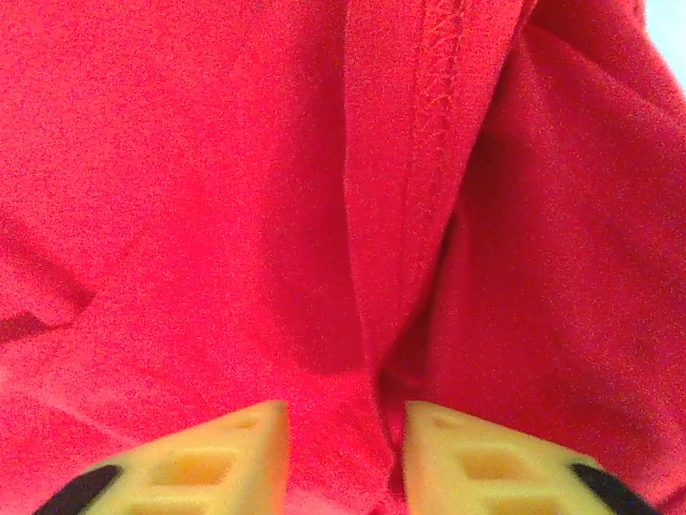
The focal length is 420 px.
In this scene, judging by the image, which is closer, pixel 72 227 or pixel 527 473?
pixel 527 473

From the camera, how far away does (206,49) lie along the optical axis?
106 mm

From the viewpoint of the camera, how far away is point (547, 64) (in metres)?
0.08

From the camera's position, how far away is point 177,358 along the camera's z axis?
126mm

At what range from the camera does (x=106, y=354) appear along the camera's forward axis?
13.0cm

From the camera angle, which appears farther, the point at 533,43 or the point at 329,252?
the point at 329,252

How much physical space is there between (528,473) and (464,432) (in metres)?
0.01

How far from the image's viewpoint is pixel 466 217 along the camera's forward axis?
3.61 inches

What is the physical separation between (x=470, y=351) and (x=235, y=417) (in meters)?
0.05

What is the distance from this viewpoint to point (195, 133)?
0.366 feet

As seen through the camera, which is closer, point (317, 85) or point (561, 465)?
point (561, 465)

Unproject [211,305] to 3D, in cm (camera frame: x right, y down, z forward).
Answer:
(-3.8, 1.2, 12.0)

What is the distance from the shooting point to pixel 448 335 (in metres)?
0.09

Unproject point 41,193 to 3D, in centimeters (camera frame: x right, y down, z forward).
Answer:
(-9.4, -2.1, 13.0)

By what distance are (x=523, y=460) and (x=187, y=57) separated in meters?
0.12

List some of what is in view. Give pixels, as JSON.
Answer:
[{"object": "shirt", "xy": [385, 268]}]

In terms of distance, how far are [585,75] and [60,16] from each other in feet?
0.42

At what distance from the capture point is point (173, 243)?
0.396 ft
